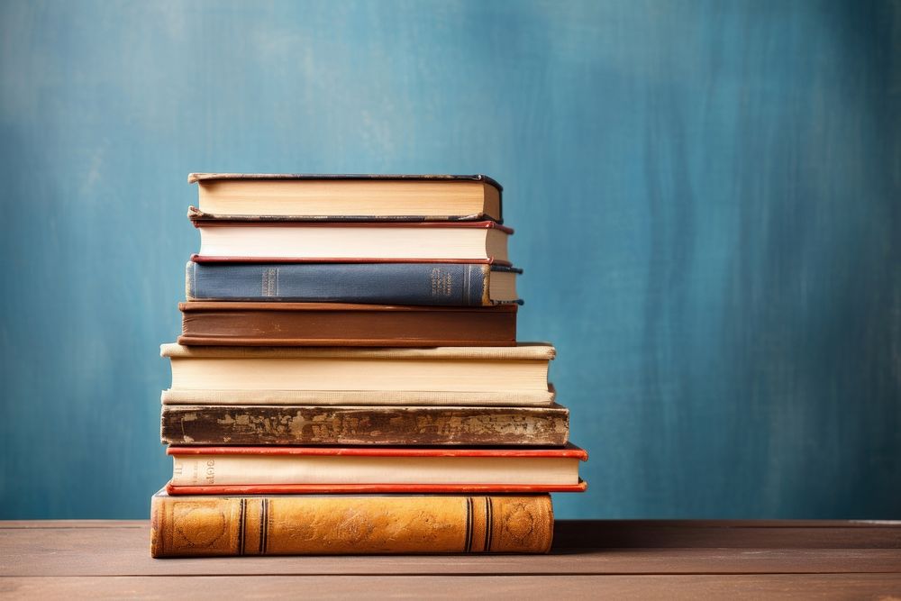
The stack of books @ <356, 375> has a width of twenty-six centimetres.
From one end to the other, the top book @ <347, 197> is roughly seventeen centimetres.
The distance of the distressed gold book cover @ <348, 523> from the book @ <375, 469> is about three centimetres.
